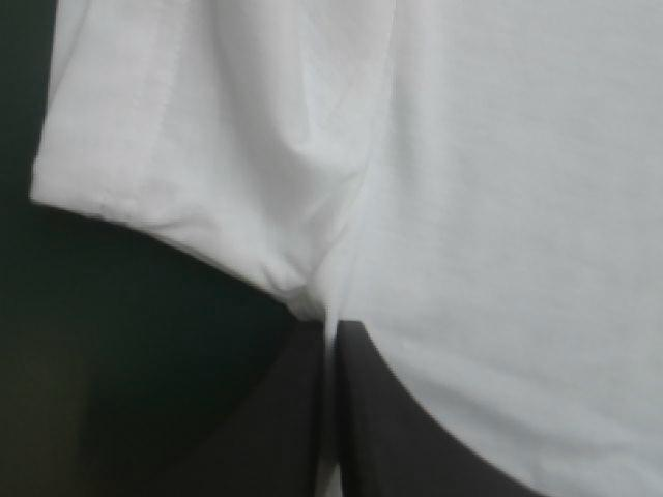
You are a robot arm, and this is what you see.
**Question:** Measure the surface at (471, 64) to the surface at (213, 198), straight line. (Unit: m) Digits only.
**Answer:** 0.07

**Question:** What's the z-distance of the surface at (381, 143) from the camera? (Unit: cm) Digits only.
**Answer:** 13

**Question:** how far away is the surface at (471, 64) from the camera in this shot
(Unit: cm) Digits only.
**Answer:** 13

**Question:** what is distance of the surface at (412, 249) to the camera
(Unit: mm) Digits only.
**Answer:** 129

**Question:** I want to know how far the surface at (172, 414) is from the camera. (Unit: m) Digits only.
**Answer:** 0.12

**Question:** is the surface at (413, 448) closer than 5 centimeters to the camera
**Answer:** no

